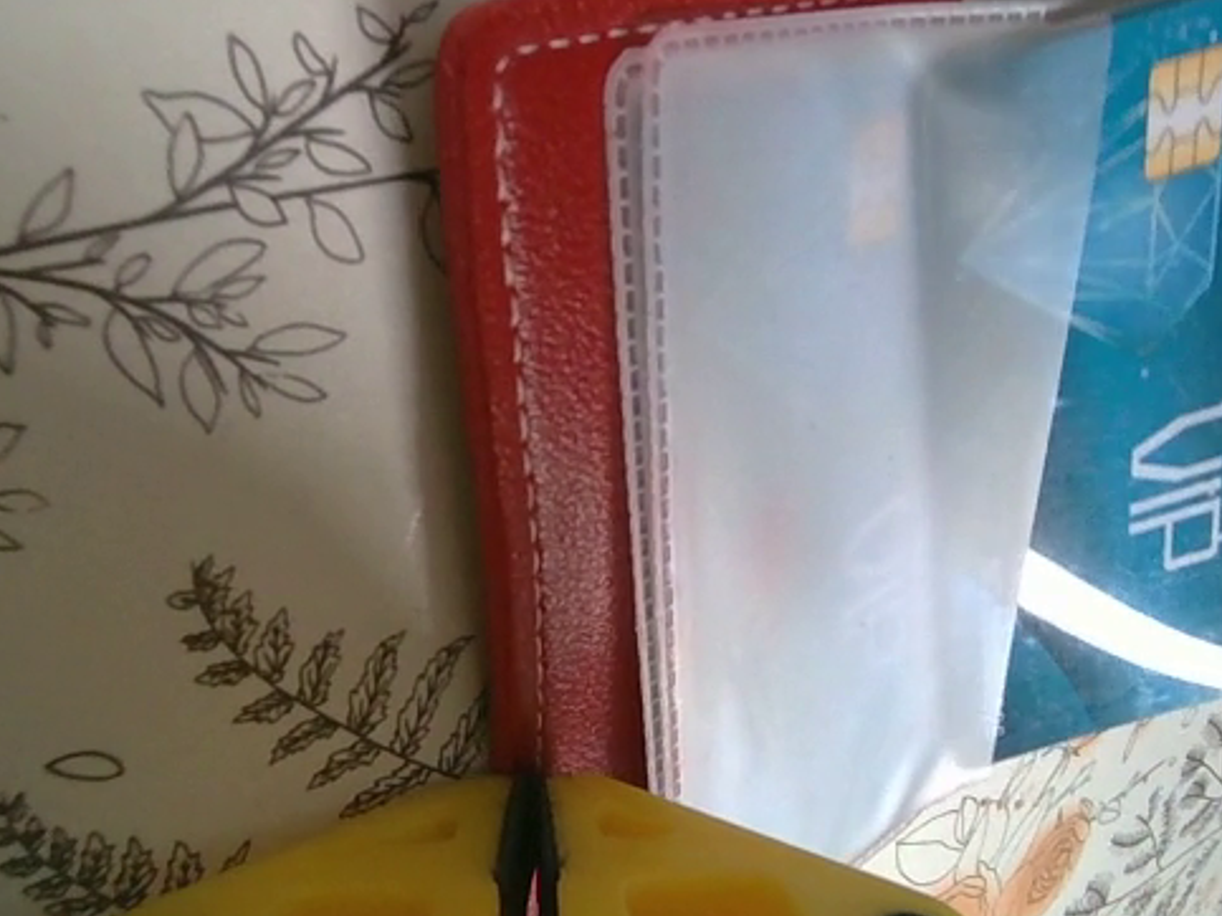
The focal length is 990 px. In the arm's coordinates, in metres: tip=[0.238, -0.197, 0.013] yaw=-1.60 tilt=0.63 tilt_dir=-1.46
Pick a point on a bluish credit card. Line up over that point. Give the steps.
Bluish credit card: pixel (1185, 352)
Spot straight below the gripper: (514, 802)
Gap right in the picture ≈ 0.074 m
Gap up in the picture ≈ 0.036 m
Picture right, in the arm's axes = (cos(yaw), sin(yaw)) = (cos(-1.60), sin(-1.60)) = (-0.029, -1.000)
Picture up, in the arm's axes = (-sin(yaw), cos(yaw)) = (1.000, -0.029)
Move = gap right × picture right + gap up × picture up = 0.074 × (-0.029, -1.000) + 0.036 × (1.000, -0.029) = (0.034, -0.075) m
Goal = tip + move = (0.238, -0.197) + (0.034, -0.075) = (0.272, -0.272) m
Distance to move = √(0.034² + (-0.075)²) = 0.082 m
Already lined up (within 0.02 m)? 0.082 ≥ 0.02, so no
